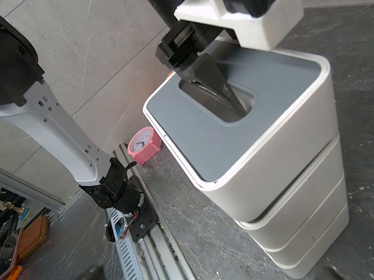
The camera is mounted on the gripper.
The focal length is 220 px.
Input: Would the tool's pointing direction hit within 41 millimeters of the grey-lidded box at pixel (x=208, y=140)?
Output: yes
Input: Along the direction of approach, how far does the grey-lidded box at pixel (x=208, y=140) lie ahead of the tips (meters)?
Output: Moving straight along its axis, the tool tip reaches the level of the grey-lidded box at pixel (x=208, y=140) after 0.098 meters.
